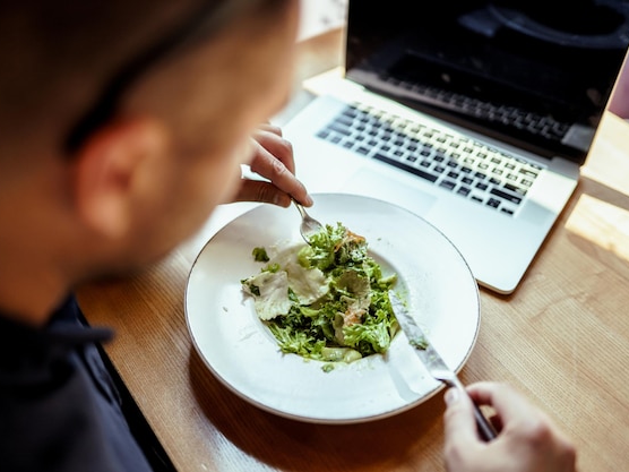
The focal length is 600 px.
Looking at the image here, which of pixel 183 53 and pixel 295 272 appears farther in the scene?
pixel 295 272

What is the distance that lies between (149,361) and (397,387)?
0.31 metres

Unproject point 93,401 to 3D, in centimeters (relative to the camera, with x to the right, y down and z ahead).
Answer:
(-20, 15, 55)

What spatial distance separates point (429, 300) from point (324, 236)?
0.56 feet

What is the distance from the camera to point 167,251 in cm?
46

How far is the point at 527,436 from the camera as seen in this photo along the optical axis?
21.6 inches

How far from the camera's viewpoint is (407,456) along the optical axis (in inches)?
25.8

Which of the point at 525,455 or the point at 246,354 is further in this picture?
the point at 246,354

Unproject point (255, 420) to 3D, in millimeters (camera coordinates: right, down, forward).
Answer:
(-68, 211, 682)

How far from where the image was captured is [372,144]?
3.62ft

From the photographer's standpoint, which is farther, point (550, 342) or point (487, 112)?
point (487, 112)

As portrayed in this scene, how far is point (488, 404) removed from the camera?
0.61m

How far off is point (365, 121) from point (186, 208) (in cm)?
78

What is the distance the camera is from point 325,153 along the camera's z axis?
108cm

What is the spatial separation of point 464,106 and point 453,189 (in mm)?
220

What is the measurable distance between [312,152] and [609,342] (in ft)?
1.86

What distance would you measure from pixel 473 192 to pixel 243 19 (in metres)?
0.71

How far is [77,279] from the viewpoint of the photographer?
446 millimetres

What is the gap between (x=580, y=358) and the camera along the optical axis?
2.52 feet

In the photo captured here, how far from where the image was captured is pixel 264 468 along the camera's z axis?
0.64 m

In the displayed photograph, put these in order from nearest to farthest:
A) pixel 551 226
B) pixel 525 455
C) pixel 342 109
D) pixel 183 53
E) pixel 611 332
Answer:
pixel 183 53 → pixel 525 455 → pixel 611 332 → pixel 551 226 → pixel 342 109

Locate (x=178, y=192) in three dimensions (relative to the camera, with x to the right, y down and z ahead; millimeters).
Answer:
(-96, -30, 417)

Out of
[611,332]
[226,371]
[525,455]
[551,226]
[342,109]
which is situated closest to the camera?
[525,455]
